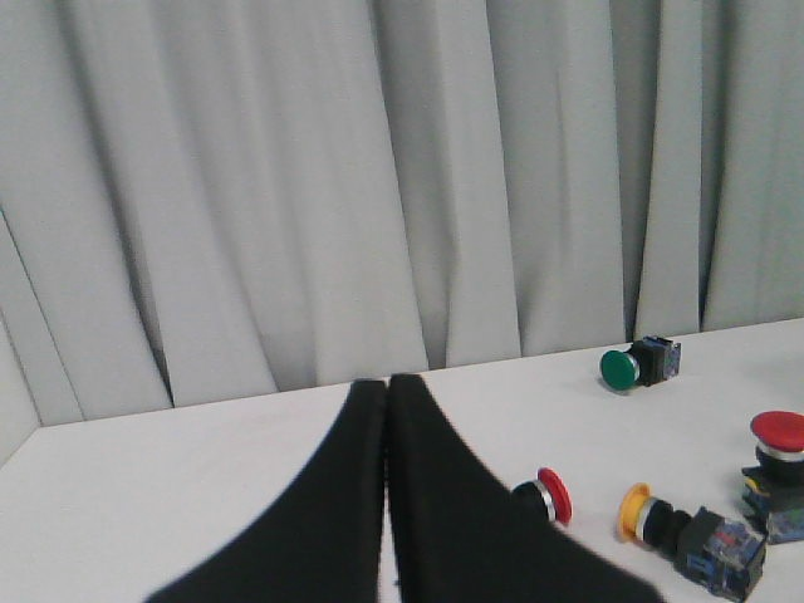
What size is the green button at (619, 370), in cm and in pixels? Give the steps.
Physical span ≈ 3.6 cm
Endpoints: (619, 352), (619, 390)
Apparent span = 390 - 352 = 38 px
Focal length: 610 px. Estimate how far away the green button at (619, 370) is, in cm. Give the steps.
Depth = focal length · physical span / apparent span = 610 · 3.6 / 38 = 57.8 cm
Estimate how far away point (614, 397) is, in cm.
57.1
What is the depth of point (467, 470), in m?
0.084
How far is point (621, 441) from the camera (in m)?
0.505
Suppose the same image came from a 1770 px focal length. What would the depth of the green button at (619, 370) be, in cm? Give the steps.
Depth = focal length · physical span / apparent span = 1770 · 3.6 / 38 = 167.7 cm
